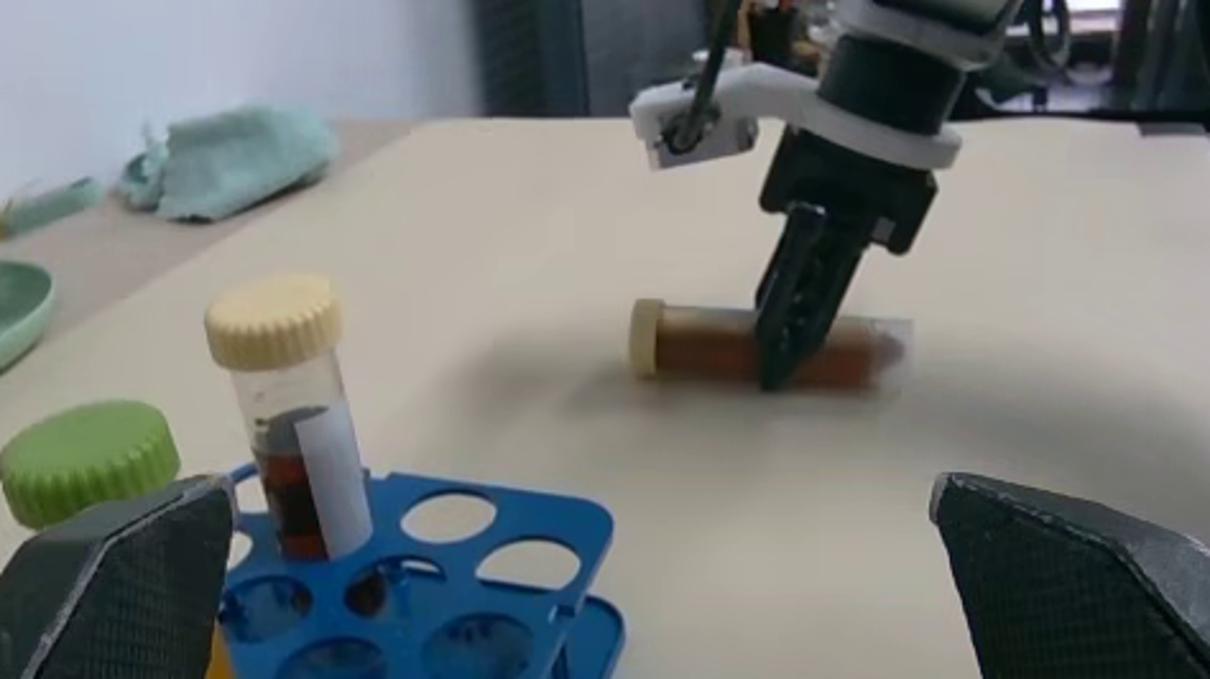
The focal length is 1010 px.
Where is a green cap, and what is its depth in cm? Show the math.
Pixel: (111, 450)
Edge pixels: (2, 487), (169, 431)
Apparent size = √((169 − 2)² + (487 − 431)²) = 176 px
Actual size ≈ 3.3 cm
Distance from the camera = focal length × actual size / apparent size = 1010 × 3.3 / 176 = 18.9 cm
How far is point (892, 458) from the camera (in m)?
0.370
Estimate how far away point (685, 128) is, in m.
0.383
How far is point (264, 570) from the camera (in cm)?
28.0
